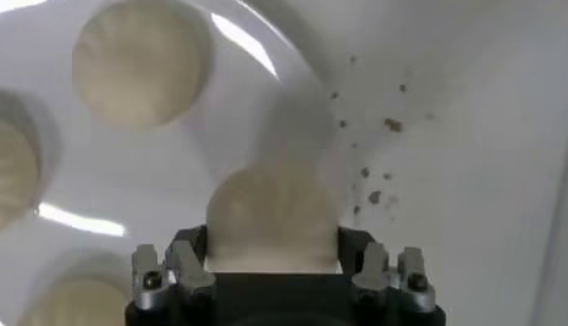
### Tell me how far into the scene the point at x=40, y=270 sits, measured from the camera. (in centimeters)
Maybe 27.9 cm.

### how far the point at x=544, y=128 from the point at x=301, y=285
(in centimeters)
30.8 cm

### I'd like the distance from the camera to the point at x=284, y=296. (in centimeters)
15.6 cm, roughly.

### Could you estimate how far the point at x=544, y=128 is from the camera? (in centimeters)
36.4 cm.

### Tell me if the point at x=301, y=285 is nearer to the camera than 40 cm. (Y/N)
Y

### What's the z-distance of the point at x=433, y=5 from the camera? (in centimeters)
Roughly 33.3 cm.

